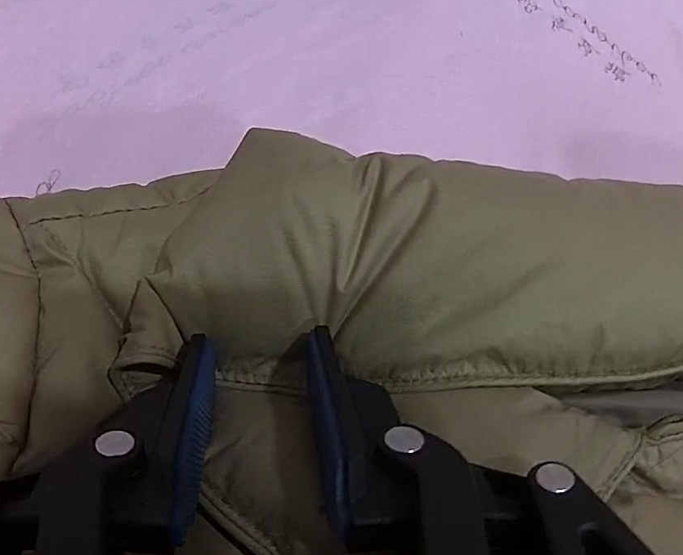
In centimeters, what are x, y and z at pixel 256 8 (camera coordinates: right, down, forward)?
(-3.5, -11.8, 19.7)

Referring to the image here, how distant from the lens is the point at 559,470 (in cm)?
7.4

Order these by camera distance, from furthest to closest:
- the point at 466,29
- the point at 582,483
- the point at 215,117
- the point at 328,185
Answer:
1. the point at 466,29
2. the point at 215,117
3. the point at 328,185
4. the point at 582,483

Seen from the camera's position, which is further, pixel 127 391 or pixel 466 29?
pixel 466 29

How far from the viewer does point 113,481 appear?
0.067 meters

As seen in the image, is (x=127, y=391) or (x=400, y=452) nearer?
(x=400, y=452)

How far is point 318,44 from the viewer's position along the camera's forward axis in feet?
0.612

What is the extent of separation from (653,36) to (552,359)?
0.665ft

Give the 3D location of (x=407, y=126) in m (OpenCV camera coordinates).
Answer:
(0.024, -0.052, 0.169)

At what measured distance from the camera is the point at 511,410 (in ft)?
0.342

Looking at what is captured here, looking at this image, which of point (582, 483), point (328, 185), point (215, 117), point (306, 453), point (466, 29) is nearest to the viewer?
point (582, 483)

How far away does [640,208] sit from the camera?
0.123 metres

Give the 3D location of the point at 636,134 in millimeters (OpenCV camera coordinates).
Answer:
(123, -53, 175)

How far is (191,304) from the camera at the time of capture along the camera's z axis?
114 millimetres

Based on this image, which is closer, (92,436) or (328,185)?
(92,436)

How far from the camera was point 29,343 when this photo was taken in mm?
104

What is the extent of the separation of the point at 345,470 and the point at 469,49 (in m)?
0.172

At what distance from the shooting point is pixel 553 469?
7.5 centimetres

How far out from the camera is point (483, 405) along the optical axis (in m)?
0.106

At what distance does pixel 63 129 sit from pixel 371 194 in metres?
0.123

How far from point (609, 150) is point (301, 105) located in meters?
0.120

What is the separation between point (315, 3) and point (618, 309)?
0.173 metres

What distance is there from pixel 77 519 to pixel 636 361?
124 mm
